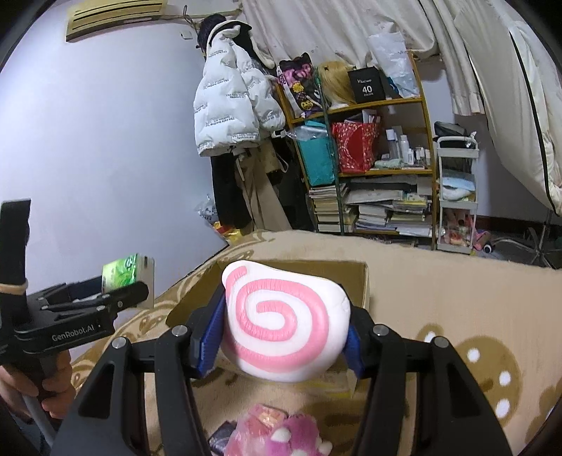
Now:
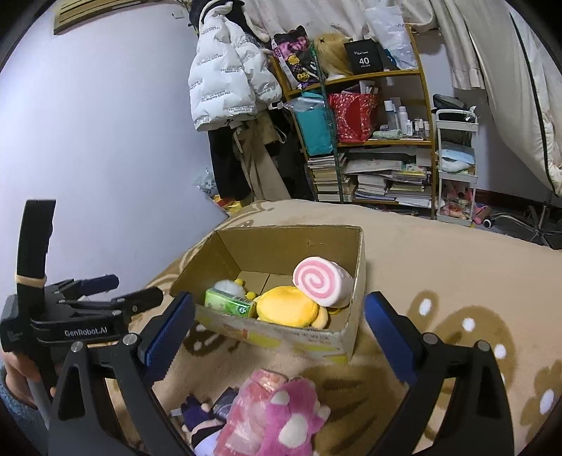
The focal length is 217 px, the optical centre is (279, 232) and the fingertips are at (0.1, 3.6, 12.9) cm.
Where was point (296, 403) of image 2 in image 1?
[298, 440]
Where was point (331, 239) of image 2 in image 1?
[335, 275]
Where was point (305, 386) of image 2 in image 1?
[307, 423]
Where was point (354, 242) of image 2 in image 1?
[359, 278]
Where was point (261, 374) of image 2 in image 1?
[260, 410]
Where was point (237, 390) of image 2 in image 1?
[235, 424]
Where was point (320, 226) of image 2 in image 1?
[324, 261]
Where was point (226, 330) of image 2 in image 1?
[224, 364]
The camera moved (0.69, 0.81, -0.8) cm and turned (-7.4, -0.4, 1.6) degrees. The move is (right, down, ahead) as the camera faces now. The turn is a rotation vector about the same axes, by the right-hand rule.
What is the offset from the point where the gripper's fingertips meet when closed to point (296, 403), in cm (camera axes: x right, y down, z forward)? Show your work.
Same point in image 1: (298, 440)
Lens distortion: too large to triangulate
Depth by eye ≈ 17.3 cm
Right of the camera ≈ 1.8 cm
Down from the camera ≈ 17.7 cm
From the fingertips = (right, down, depth) - fingertips = (1.8, 17.7, 17.3) - (0.1, 3.6, 12.9) = (1.7, 14.1, 4.4) cm
If I closed now, would that point be between the fingertips? no
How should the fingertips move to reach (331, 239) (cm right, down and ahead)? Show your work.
Same point in image 1: (335, 275)
Lens distortion: small
Corrected for the turn = (335, 275) rotated by (7.4, 0.4, -1.6) degrees = (336, 245)
Shift in y = 245 - 239 = 6 px, too small to triangulate
Depth by eye ≈ 29.0 cm
Right of the camera = (x - centre x) * depth / focal length = (331 - 279) * 29.0 / 217 = 6.9 cm
Down from the camera = (y - centre y) * depth / focal length = (239 - 232) * 29.0 / 217 = 0.9 cm
From the fingertips = (right, down, depth) - fingertips = (6.9, 0.9, 29.0) - (0.1, 3.6, 12.9) = (6.8, -2.7, 16.1) cm
If I closed now, would that point be between the fingertips? no
